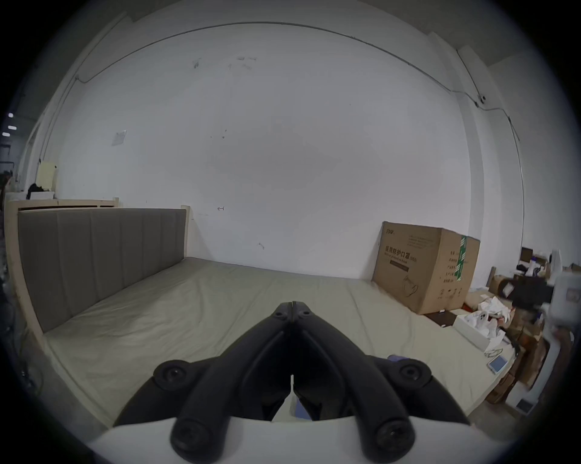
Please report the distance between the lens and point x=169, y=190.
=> About 112.3cm.
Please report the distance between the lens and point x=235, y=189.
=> About 116.9cm.
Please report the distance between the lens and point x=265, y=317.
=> About 62.0cm.
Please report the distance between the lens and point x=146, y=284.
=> About 61.1cm.
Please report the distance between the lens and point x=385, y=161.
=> About 120.7cm.
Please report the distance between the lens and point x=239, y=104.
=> About 109.2cm.
